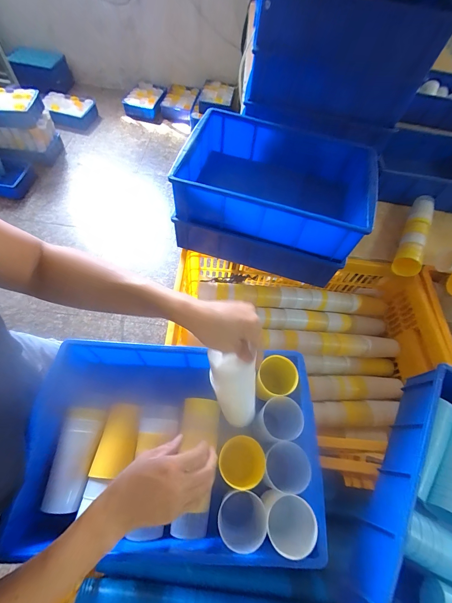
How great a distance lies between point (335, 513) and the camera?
0.600m

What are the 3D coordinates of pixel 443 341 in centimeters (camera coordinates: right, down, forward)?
(50.8, 9.4, 62.2)

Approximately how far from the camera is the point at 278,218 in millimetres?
516

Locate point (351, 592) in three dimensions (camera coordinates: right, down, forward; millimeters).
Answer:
(169, 392, 360)

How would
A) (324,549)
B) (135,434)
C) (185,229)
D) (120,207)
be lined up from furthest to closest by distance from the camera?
(120,207)
(185,229)
(135,434)
(324,549)

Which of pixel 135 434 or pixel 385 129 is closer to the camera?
pixel 135 434

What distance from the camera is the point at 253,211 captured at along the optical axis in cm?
52.0

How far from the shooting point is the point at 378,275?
2.396 ft

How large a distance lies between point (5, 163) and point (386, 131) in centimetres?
206.7

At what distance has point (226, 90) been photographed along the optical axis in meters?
2.288

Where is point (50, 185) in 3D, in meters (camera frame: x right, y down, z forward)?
(-1.150, -0.763, 1.737)

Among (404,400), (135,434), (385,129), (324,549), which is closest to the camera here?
(324,549)

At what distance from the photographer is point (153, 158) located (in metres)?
2.053

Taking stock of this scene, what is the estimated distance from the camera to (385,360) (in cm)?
76.0

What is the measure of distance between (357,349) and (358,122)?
0.593 metres

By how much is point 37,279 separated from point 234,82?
2605 mm

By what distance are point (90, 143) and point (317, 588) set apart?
2.591 m

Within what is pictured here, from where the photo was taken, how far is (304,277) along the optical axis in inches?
24.78

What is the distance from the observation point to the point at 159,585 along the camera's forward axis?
1.764ft

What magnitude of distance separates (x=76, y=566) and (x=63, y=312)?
1.312 metres

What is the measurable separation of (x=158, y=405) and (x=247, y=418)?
0.159 metres

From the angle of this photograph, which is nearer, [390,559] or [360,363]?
[390,559]

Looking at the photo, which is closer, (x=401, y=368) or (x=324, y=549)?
(x=324, y=549)
